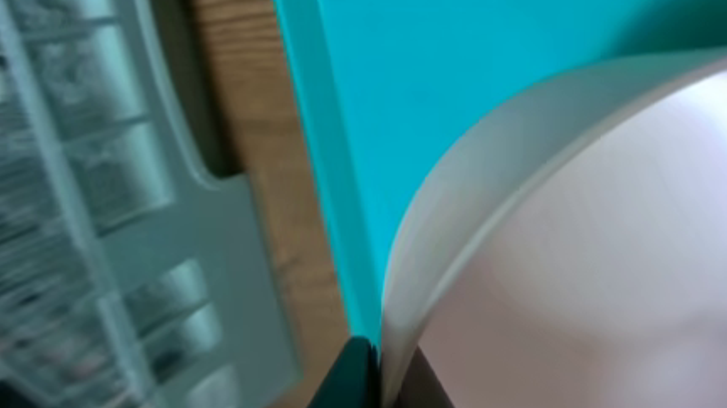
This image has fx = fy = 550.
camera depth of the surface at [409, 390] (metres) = 0.074
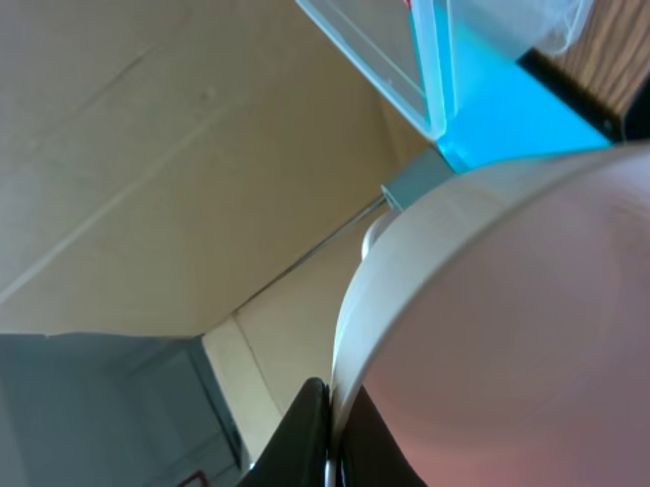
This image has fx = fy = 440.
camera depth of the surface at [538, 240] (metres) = 0.120
